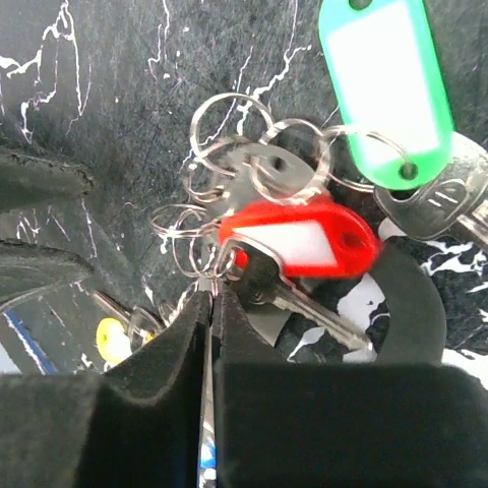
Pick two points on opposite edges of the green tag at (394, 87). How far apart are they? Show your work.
Real size ≈ 2.2 cm
Edge pixels: (339, 101), (440, 76)
Size in pixels = √((440 − 339)² + (101 − 76)²) = 104 px
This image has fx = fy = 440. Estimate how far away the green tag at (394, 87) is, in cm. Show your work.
Distance = focal length × real size / size in pixels = 440 × 2.2 / 104 = 9.3 cm
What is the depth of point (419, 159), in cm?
9.7
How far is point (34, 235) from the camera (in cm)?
25.2
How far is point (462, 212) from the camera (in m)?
0.100
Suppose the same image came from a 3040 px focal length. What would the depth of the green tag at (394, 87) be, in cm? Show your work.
Distance = focal length × real size / size in pixels = 3040 × 2.2 / 104 = 64.3 cm
